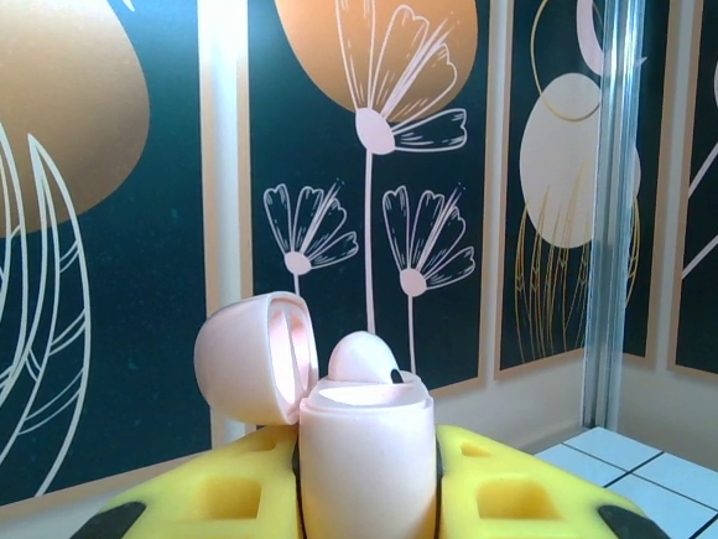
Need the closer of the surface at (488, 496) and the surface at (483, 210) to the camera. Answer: The surface at (488, 496).
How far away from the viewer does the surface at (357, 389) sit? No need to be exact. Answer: 3 in.
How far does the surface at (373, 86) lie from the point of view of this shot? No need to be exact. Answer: 20 in.
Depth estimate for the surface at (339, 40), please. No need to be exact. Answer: 19 in.
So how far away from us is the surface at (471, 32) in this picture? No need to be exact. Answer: 23 in.
